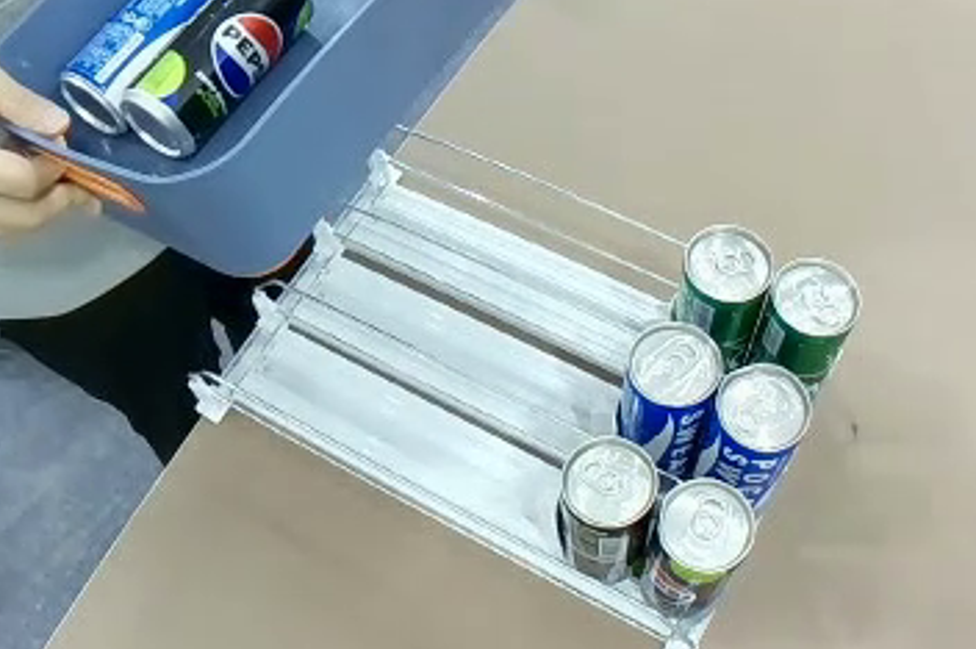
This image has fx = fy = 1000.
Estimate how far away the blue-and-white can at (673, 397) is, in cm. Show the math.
Real size ≈ 5.0 cm
Edge pixels: (625, 382), (712, 410)
Size in pixels = √((712 − 625)² + (410 − 382)²) = 91 px
Depth = focal length × real size ÷ size in pixels = 1000 × 5.0 ÷ 91 = 54.9 cm
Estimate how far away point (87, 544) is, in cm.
163.0
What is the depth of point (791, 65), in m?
0.782
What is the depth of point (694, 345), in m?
0.527
